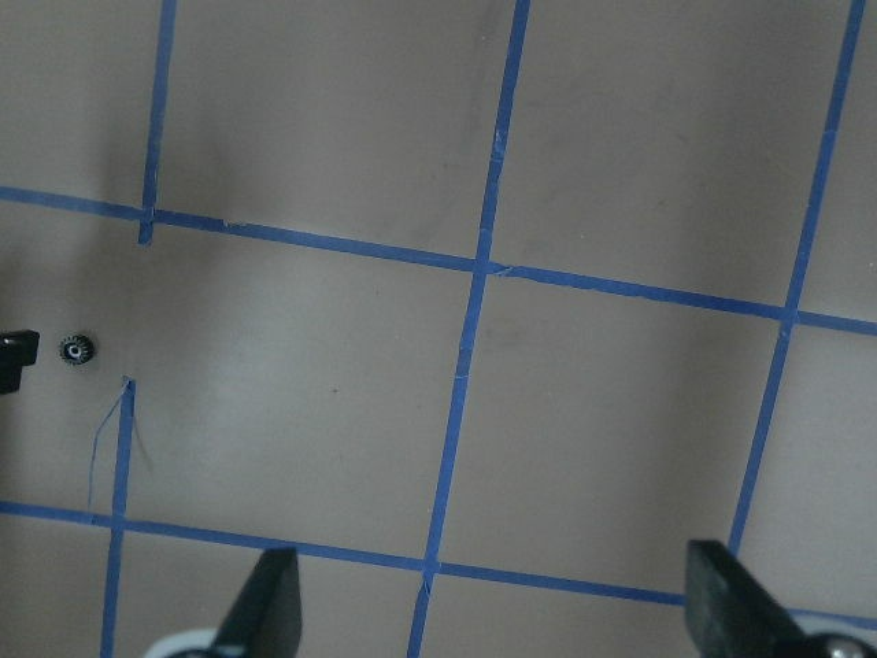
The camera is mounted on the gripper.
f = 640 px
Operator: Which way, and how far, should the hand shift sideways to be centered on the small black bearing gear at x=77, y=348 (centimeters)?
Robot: left 28.3
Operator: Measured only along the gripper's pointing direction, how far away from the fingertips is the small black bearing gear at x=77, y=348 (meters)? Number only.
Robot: 0.314
